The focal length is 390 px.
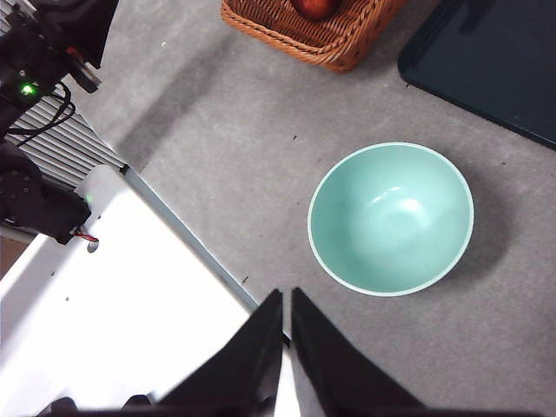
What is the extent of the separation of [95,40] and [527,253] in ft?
1.384

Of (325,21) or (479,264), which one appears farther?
(325,21)

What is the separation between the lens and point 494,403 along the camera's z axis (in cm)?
26.8

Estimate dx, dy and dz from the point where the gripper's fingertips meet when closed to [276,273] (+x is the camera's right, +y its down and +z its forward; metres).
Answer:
(-0.009, 0.033, 0.249)

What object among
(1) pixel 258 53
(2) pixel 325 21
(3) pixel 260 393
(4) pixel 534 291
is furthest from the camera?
(1) pixel 258 53

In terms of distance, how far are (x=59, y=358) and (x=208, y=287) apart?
0.690 ft

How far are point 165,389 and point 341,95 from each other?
0.342 meters

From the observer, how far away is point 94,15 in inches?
14.30

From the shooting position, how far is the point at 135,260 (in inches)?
17.90

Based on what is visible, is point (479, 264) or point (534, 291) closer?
point (534, 291)

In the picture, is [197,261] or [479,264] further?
[197,261]

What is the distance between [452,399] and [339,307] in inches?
4.12

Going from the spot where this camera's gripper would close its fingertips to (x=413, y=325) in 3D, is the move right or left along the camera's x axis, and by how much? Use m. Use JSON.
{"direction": "right", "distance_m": 0.099}

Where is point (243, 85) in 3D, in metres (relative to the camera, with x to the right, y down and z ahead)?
(-0.050, -0.148, 0.477)

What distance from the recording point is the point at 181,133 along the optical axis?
49.6 centimetres

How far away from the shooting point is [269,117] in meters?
0.441

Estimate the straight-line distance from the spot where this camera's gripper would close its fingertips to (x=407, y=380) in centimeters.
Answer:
21.9

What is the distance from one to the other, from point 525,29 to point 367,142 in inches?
6.48

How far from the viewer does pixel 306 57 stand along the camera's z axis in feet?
1.201

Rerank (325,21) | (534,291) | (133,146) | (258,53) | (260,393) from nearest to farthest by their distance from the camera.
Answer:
(260,393) < (534,291) < (325,21) < (258,53) < (133,146)

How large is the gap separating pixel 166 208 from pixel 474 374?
352mm

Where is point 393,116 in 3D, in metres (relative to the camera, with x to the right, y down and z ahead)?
(0.104, -0.087, 0.376)

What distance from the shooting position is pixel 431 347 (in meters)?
0.296

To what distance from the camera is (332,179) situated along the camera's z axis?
325 mm

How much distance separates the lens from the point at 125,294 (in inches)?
17.42

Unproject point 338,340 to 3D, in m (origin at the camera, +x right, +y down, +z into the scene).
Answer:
(0.012, 0.030, 0.088)

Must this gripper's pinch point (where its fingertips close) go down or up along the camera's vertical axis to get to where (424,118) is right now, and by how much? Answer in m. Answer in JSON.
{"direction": "up", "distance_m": 0.111}
